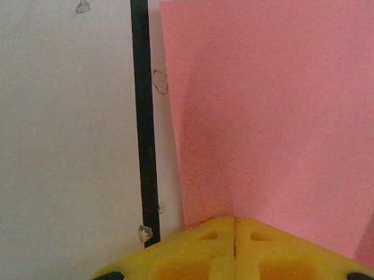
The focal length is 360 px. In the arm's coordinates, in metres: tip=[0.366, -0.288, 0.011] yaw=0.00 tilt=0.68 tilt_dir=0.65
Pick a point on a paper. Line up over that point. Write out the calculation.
Paper: at (291, 113)
Going straight down, the gripper lands at: (230, 233)
Error right in the image ≈ 0.020 m
Error up in the image ≈ 0.031 m
Image right, in the arm's axes = (cos(yaw), sin(yaw)) = (cos(0.00), sin(0.00)) = (1.000, 0.000)
Image up, in the arm's axes = (-sin(yaw), cos(yaw)) = (0.000, 1.000)
Move = error right × image right + error up × image up = 0.020 × (1.000, 0.000) + 0.031 × (0.000, 1.000) = (0.020, 0.031) m
Goal = tip + move = (0.366, -0.288) + (0.020, 0.031) = (0.386, -0.257) m
Length of the move = √(0.020² + 0.031²) = 0.037 m
Lined up before the move (within 0.02 m)? 0.037 ≥ 0.02, so no
